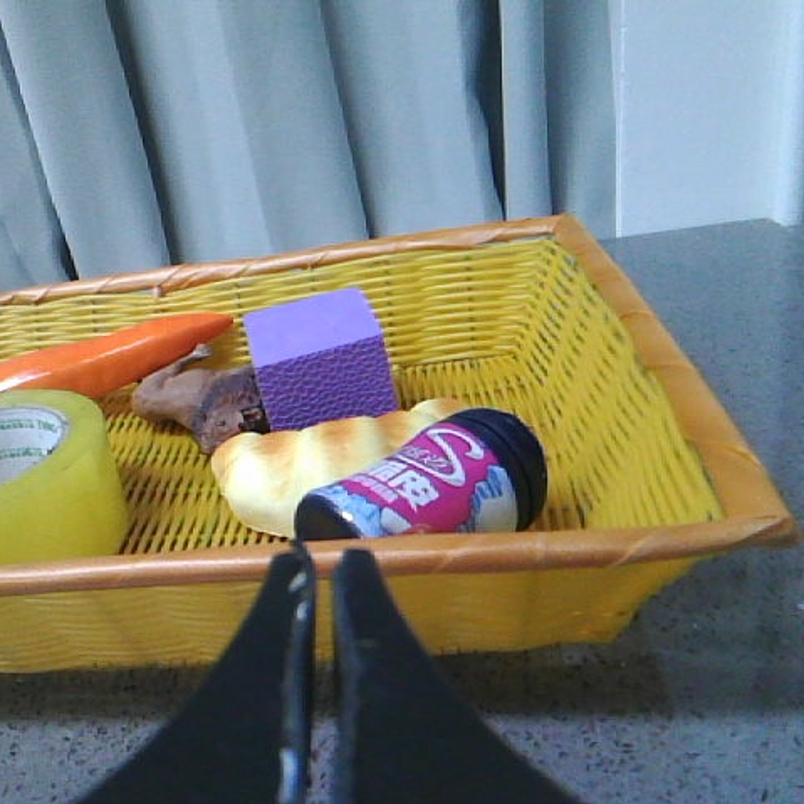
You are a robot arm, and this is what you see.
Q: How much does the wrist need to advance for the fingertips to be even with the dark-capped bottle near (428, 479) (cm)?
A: ~14.2 cm
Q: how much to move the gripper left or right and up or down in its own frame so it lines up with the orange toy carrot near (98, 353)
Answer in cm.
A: left by 11.3 cm, down by 7.0 cm
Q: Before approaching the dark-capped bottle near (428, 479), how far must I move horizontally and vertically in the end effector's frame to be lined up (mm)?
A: right by 39 mm, down by 52 mm
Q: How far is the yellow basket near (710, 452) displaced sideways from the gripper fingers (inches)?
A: right by 4.2 in
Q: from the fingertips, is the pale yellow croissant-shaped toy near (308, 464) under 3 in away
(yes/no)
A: no
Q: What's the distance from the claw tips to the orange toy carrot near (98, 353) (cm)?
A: ~35.5 cm
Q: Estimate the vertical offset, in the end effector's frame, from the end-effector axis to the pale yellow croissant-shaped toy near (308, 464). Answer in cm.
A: down by 6.8 cm
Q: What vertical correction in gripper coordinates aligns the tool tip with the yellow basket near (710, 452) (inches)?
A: down by 0.9 in
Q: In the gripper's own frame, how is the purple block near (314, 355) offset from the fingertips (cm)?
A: right by 0.3 cm, down by 4.2 cm, forward by 24.0 cm
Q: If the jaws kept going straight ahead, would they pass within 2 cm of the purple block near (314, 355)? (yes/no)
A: no
